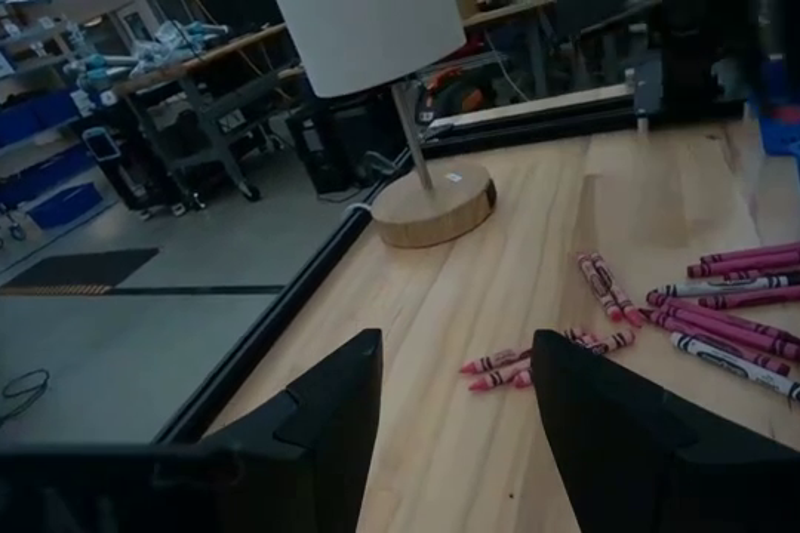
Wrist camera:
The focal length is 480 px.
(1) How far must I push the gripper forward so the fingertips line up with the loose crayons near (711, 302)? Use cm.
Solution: 19.3
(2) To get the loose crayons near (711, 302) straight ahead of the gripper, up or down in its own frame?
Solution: down
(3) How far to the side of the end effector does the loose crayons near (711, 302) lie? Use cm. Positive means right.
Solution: 18.3
